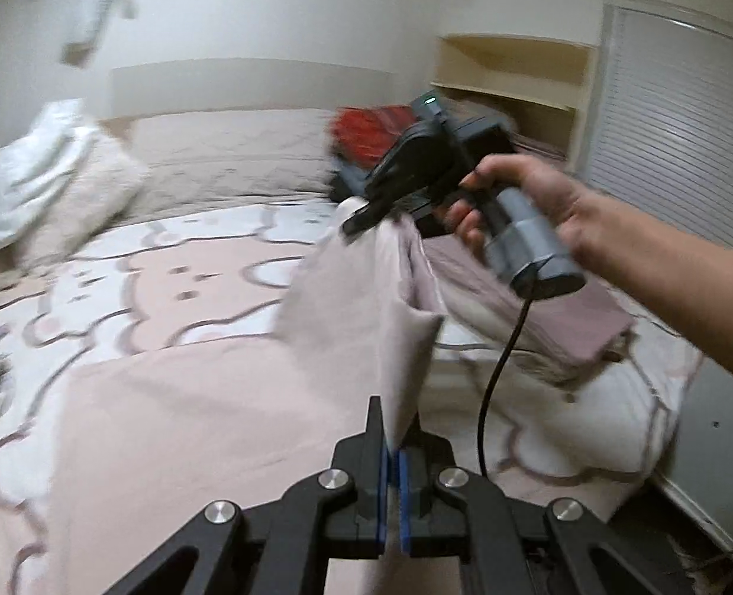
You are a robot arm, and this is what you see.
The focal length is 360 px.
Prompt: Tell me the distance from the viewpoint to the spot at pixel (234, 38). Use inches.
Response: Roughly 39.5 inches from the viewpoint.

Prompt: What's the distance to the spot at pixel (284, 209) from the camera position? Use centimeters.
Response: I'd say 81.5 centimeters.

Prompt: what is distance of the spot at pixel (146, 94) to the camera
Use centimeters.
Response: The spot at pixel (146, 94) sits about 93.8 centimeters away.

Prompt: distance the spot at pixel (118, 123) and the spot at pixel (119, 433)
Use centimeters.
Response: That's roughly 101.9 centimeters.

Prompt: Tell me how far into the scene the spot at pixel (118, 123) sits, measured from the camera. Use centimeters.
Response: 83.3 centimeters or so.

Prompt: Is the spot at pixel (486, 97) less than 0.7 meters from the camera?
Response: No

